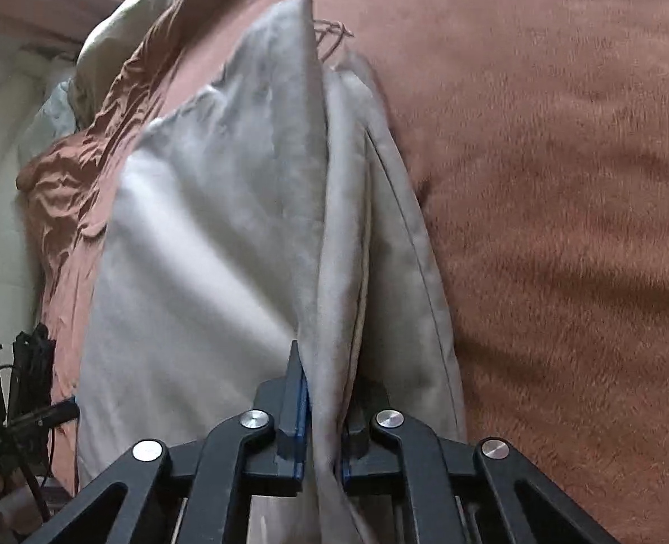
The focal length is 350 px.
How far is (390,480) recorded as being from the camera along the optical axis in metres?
0.07

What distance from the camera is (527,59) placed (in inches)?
6.39

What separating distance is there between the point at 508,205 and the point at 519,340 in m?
0.07

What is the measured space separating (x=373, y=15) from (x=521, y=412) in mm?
337

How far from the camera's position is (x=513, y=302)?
14.3 centimetres

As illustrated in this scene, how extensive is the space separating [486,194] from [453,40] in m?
0.13

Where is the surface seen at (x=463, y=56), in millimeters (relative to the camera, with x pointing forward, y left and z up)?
(193, -89, 146)

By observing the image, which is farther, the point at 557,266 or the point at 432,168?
the point at 432,168

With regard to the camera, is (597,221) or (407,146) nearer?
(597,221)

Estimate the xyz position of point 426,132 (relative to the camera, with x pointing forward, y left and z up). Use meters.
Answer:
(0.198, -0.057, 0.085)

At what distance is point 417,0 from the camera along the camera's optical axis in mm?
236

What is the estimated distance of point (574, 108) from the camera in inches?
5.48

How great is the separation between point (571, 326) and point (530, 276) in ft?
0.10

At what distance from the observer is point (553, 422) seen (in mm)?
116

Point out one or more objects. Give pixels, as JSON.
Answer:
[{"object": "garment", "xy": [221, 244]}]

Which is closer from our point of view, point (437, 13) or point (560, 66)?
point (560, 66)

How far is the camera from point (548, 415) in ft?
0.39

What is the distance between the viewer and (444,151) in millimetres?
187
